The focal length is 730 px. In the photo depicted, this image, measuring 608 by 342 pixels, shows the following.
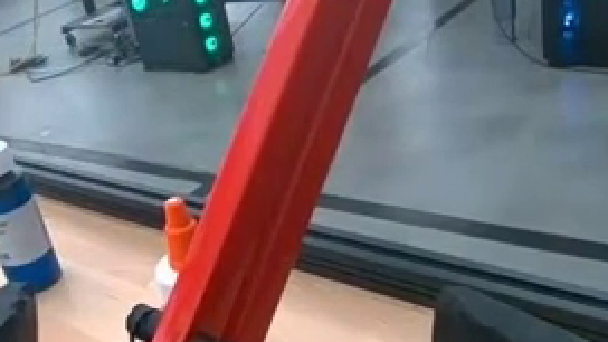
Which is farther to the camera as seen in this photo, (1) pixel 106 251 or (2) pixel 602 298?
(1) pixel 106 251

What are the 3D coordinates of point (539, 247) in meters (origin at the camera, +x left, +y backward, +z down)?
(-0.566, -1.898, 0.190)

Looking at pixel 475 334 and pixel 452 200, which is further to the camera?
pixel 452 200

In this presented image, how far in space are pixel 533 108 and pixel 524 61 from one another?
435 millimetres

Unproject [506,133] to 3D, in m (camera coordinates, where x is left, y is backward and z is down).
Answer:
(-0.631, -2.481, -0.118)

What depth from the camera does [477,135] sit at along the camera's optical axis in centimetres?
249.7

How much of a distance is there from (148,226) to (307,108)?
1.267 ft

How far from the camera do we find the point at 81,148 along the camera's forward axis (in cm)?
294.9

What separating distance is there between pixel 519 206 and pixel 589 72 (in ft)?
3.103

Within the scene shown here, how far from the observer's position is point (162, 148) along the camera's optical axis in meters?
2.804

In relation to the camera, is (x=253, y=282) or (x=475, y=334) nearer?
(x=475, y=334)

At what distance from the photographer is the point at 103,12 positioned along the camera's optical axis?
3986 millimetres

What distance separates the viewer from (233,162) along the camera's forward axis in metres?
0.120

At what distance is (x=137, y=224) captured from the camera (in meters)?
0.496

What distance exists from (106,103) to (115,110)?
10.2 centimetres

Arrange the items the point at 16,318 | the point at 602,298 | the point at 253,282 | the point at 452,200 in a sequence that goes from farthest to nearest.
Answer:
the point at 452,200
the point at 602,298
the point at 253,282
the point at 16,318

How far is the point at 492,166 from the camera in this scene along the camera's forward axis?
2.298 metres

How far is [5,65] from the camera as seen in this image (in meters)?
4.028

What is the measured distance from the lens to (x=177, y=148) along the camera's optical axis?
2.786 metres

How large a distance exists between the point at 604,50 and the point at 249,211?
115.69 inches

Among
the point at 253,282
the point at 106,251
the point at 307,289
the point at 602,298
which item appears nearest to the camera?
the point at 253,282

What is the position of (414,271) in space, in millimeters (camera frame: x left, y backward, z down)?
(-52, -366, 49)

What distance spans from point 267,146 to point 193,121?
2.909m
